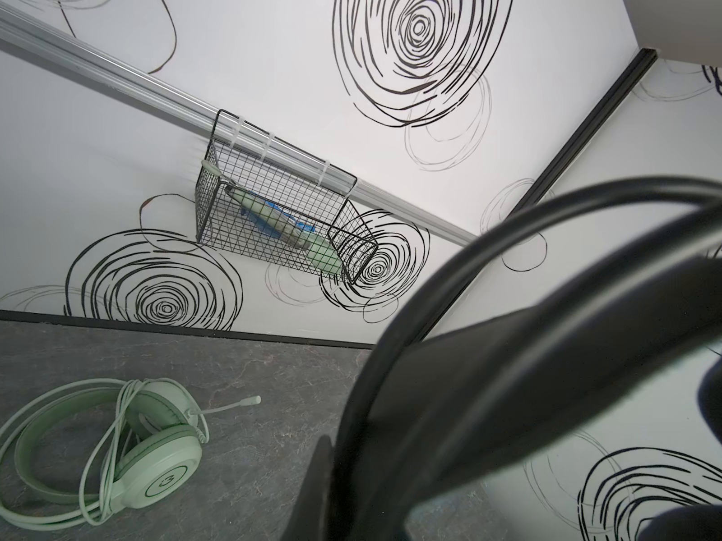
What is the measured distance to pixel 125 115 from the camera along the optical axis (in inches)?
16.78

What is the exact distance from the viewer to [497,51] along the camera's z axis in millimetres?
586

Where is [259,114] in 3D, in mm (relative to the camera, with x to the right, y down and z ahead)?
(-167, -237, 487)

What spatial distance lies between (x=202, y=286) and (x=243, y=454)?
32.8 centimetres

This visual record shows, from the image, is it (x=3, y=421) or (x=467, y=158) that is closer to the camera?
(x=3, y=421)

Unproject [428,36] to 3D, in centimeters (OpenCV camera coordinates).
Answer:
(11.3, -36.9, 52.2)

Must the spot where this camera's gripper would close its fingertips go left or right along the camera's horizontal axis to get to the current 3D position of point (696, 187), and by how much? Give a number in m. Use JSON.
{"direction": "right", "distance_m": 0.083}

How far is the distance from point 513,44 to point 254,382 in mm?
807

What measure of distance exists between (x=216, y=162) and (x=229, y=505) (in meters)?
0.498

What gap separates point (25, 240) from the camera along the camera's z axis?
460 mm

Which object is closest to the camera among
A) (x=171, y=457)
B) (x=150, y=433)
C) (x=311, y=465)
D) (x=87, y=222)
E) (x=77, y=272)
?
(x=311, y=465)

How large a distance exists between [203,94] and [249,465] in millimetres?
564

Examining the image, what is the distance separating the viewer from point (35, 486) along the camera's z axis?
1.065ft

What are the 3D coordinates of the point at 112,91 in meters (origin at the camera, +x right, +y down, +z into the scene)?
(-0.346, -0.232, 0.405)

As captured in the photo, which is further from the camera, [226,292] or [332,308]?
[332,308]

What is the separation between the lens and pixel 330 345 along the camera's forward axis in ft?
2.885

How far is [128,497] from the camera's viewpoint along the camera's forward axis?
0.349m

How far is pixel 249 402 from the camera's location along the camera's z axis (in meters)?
0.588

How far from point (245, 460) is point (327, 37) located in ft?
2.156

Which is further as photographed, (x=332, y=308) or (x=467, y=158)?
(x=332, y=308)

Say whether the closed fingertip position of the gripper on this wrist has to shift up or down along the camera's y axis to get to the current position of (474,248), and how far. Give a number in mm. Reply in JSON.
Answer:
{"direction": "up", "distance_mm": 57}

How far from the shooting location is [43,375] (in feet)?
1.436

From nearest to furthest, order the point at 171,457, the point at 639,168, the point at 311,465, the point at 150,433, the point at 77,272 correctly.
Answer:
1. the point at 311,465
2. the point at 171,457
3. the point at 150,433
4. the point at 77,272
5. the point at 639,168

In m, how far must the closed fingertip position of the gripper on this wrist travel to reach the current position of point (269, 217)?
0.346

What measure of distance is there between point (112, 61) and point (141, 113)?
7.6 centimetres

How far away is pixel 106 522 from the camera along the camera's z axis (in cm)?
36.3

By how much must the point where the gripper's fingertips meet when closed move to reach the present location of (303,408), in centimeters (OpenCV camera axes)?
(-12.1, 22.9, 55.6)
